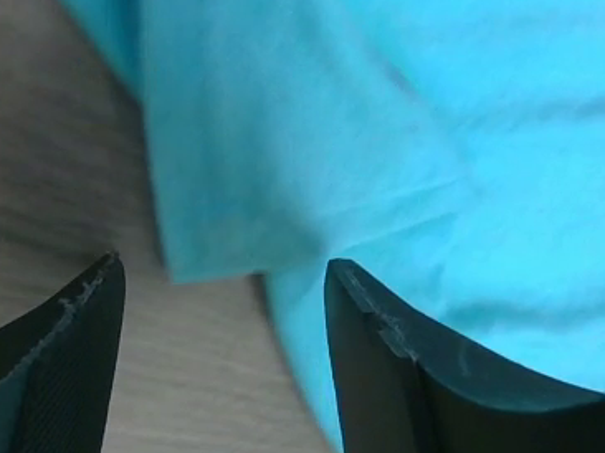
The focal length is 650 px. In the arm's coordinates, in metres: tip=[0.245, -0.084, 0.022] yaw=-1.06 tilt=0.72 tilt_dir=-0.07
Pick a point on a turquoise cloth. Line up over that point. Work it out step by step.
Turquoise cloth: pixel (440, 40)
Where the gripper would land: (216, 264)
Gap right in the picture: about 0.067 m
Gap up in the picture: about 0.050 m
Picture right, in the arm's axes = (cos(yaw), sin(yaw)) = (cos(-1.06), sin(-1.06)) = (0.489, -0.872)
Picture up, in the arm's axes = (-sin(yaw), cos(yaw)) = (0.872, 0.489)
Move = gap right * picture right + gap up * picture up = 0.067 * (0.489, -0.872) + 0.050 * (0.872, 0.489) = (0.076, -0.034) m
Goal = tip + move = (0.245, -0.084) + (0.076, -0.034) = (0.321, -0.118) m
Distance to move = sqrt(0.076^2 + (-0.034)^2) = 0.083 m
Already lined up (within 0.02 m)? 0.083 >= 0.02, so no
